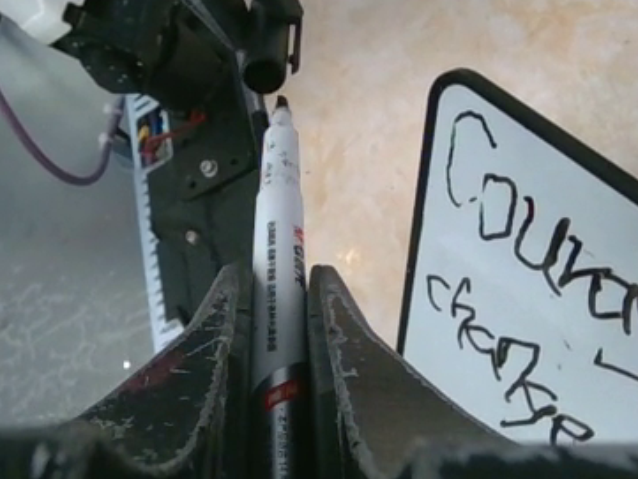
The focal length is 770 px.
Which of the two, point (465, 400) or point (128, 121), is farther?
point (128, 121)

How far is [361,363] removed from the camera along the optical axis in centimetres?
9.3

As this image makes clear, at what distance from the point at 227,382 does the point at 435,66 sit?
0.45 m

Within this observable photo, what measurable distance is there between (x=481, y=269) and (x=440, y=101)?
0.07m

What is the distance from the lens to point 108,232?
2.066 ft

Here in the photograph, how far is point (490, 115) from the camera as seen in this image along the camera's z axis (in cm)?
28.1

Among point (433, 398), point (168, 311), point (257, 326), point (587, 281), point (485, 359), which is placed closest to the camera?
point (433, 398)

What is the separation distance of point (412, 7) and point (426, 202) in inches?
9.54

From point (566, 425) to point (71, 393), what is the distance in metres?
0.41

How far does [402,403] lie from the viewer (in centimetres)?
8.1

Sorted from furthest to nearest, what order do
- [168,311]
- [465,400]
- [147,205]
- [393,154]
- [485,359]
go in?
[147,205] → [168,311] → [393,154] → [465,400] → [485,359]

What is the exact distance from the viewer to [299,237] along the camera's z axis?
0.490 feet

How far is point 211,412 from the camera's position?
3.04 inches

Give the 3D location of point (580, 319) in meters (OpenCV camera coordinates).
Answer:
(0.096, 0.029, 0.284)

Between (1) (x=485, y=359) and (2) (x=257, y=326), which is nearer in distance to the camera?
(2) (x=257, y=326)

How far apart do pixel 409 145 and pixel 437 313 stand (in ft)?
0.54

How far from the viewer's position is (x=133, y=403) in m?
0.08

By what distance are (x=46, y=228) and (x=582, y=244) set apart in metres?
0.53

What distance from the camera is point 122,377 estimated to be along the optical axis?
0.58m

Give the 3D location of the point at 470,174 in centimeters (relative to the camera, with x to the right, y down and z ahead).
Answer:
(6.1, -2.6, 30.5)

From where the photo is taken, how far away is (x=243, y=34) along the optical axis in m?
0.19

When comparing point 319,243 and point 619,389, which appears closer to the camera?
point 619,389

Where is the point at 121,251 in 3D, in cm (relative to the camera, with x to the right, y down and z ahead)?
(-16.0, 0.9, 61.6)
